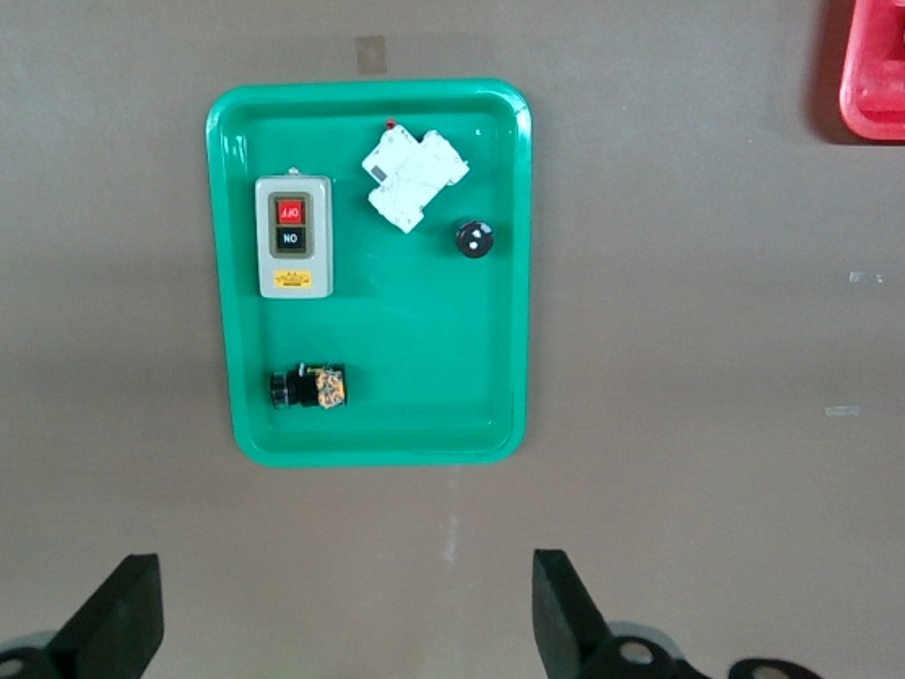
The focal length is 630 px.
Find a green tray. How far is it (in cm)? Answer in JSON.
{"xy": [426, 325], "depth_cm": 57.2}
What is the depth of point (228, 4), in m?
0.508
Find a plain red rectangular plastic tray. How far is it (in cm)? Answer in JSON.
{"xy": [874, 67], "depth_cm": 50.9}
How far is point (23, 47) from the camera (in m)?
0.519
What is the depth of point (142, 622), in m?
0.139
